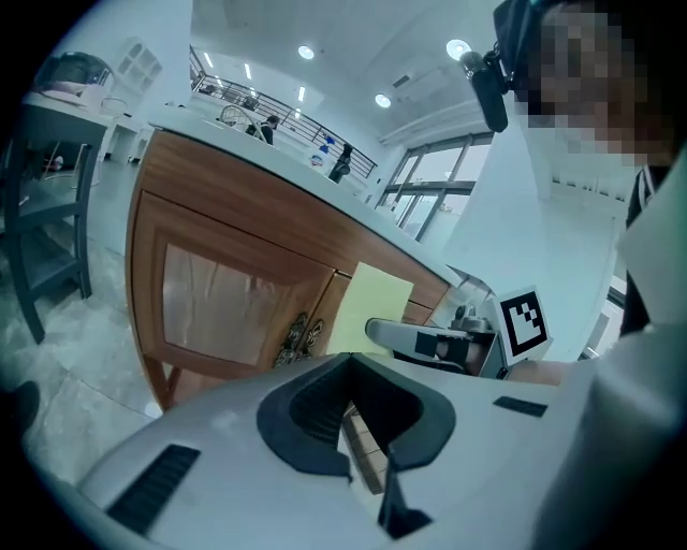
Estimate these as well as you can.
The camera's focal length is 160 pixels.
Could you estimate how far point (x=360, y=256) is from the camera? (Unit: mm) No need to be exact. Just the number.
Answer:
232
Looking at this photo, is point (x=224, y=376) or point (x=482, y=164) farther from where the picture was taken?
Answer:
point (x=482, y=164)
Point (x=351, y=326) or point (x=335, y=159), which one's closer?
Answer:
point (x=351, y=326)
Which has the larger distance to the camera, point (x=439, y=265) or point (x=247, y=218)?
Answer:
point (x=439, y=265)
